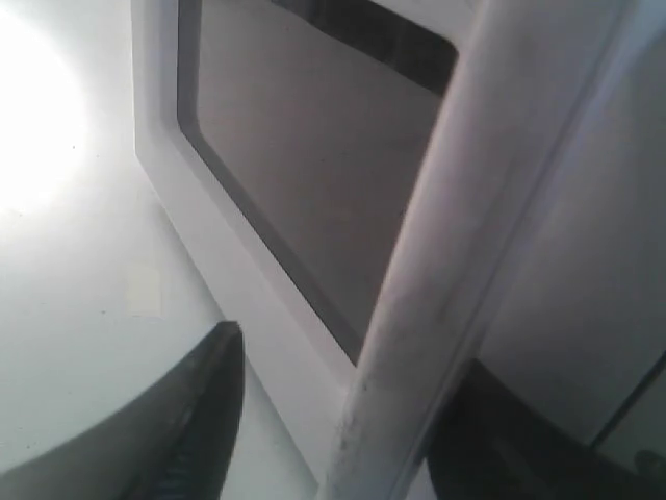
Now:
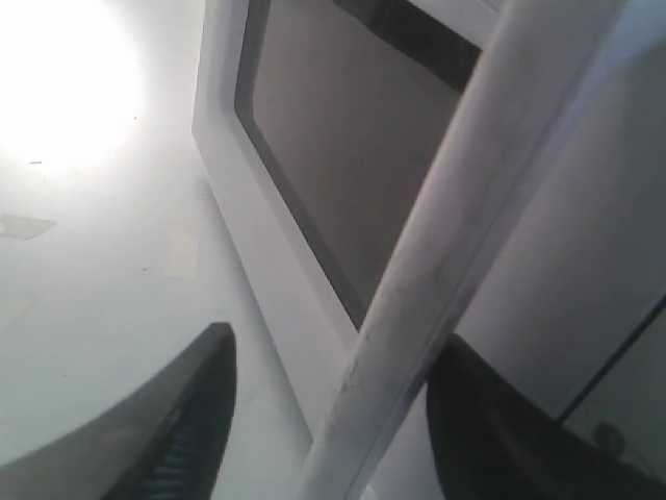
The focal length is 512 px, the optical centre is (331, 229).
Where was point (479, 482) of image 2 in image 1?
on the gripper
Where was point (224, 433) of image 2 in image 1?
on the gripper
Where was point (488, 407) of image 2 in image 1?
on the gripper
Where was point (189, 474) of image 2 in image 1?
on the gripper
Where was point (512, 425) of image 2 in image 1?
on the gripper
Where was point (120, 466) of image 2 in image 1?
on the gripper
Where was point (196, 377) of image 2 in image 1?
on the gripper
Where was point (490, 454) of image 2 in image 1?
on the gripper
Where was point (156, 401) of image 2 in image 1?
on the gripper
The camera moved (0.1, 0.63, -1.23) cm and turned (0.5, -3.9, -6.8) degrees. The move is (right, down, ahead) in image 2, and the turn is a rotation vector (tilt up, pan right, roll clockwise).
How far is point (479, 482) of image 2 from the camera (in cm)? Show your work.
Match in image 1: it moves with the camera, so can't triangulate
Depth by eye ≈ 8.3 cm
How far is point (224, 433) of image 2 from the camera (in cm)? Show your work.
Match in image 1: it moves with the camera, so can't triangulate
Depth by eye ≈ 10.9 cm
